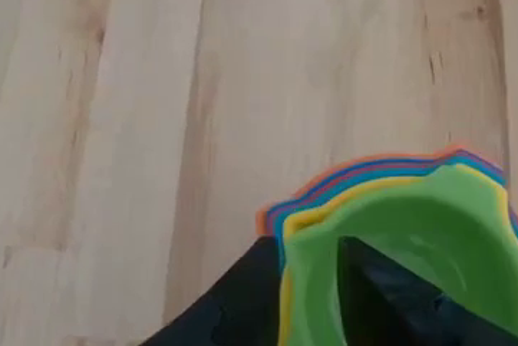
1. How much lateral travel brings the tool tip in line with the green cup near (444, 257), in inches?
Right by 1.5 in.
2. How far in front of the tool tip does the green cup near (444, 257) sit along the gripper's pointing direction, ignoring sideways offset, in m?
0.016 m.
